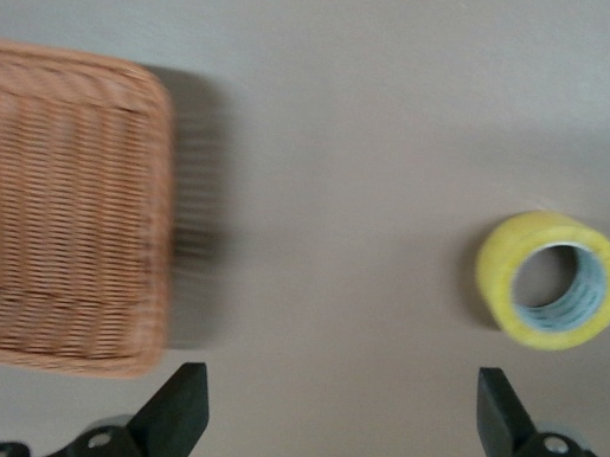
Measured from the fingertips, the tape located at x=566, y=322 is 28.5 centimeters away.
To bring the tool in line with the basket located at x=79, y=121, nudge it left.
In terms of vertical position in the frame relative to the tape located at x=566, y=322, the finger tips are further down.
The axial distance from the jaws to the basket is 21.4 centimeters.
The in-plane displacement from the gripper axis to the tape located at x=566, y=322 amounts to 17.5 centimeters right and 4.6 centimeters down.
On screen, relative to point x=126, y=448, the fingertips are higher.
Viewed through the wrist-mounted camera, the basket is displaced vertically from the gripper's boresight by 12.2 centimeters up.
